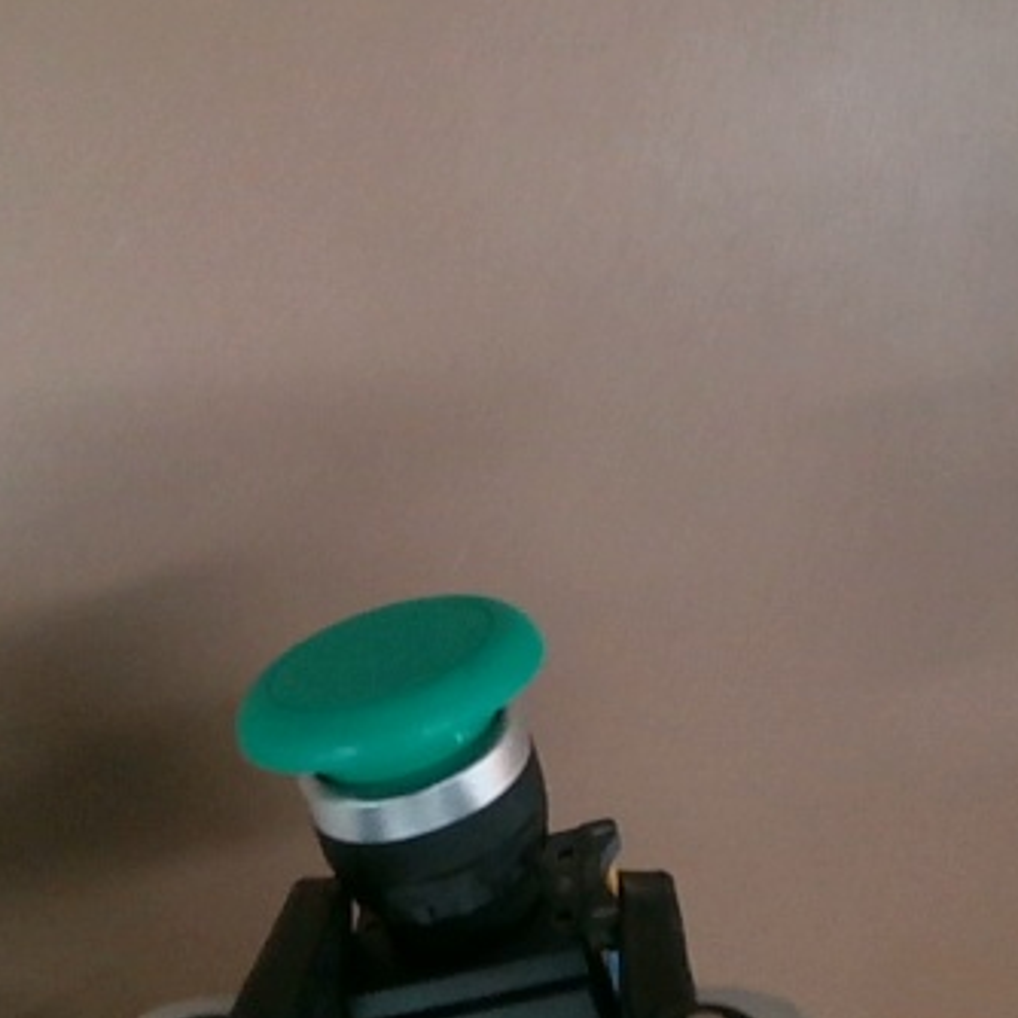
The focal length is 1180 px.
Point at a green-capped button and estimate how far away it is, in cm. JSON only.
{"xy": [385, 699], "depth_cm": 13.7}
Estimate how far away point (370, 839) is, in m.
0.138
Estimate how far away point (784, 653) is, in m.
0.357
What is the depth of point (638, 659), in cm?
35.5
